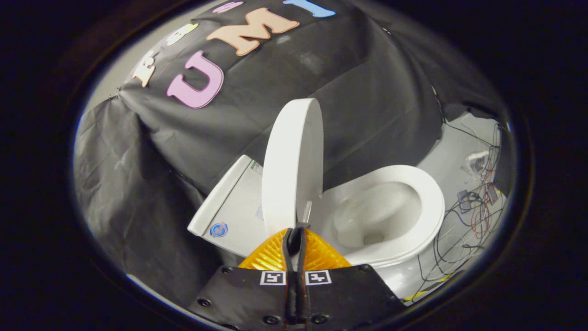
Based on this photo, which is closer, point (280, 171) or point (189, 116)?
point (280, 171)

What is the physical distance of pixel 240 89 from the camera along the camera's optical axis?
536 millimetres

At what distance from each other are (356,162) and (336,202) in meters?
0.385

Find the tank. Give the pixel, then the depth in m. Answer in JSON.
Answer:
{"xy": [229, 207], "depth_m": 0.366}

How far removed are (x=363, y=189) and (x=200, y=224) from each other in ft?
1.440

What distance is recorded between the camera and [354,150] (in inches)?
27.53

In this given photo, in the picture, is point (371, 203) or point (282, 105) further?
point (282, 105)

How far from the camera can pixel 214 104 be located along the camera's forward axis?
55.9 centimetres

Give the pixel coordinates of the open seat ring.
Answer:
[429, 202]

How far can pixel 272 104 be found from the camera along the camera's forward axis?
0.586 meters

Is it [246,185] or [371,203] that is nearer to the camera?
[371,203]

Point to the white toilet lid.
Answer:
[291, 161]

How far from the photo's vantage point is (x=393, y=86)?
53.1cm

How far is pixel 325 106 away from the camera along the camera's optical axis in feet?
1.966

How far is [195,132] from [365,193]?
81.0cm

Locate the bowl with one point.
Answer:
(376,216)

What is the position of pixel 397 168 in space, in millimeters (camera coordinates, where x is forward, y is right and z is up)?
(346, 271, 10)

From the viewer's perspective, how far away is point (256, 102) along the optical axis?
0.577 meters

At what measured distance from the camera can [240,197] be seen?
0.408m

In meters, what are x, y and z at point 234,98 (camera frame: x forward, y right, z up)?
(0.557, -0.284, 0.374)

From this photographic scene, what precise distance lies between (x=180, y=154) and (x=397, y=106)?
1.209m
